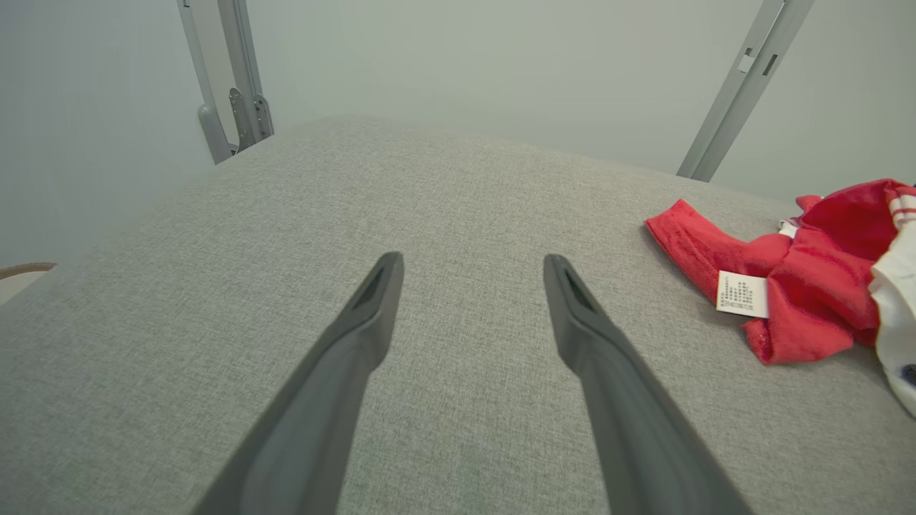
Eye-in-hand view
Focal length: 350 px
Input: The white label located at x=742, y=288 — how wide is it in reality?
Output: Somewhere near 3.1 cm.
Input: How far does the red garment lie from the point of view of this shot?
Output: That's 21.2 cm.
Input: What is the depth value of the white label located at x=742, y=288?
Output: It's roughly 21.8 cm from the lens.
